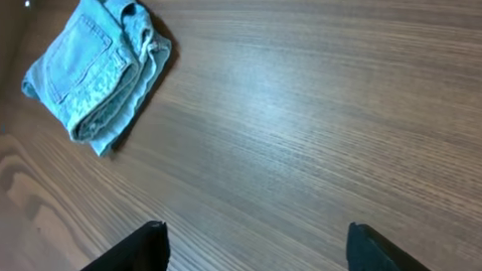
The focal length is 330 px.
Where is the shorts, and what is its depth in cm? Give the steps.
Location: (100, 64)
Opposite edges: (61, 123), (141, 5)
Size in pixels = √((141 - 61)² + (123 - 5)²) = 143 px
Actual size ≈ 21.2 cm
Distance from the camera = focal length · actual size / size in pixels = 330 · 21.2 / 143 = 48.9 cm
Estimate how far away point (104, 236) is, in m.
0.45
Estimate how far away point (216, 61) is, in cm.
41.8
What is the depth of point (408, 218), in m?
0.27
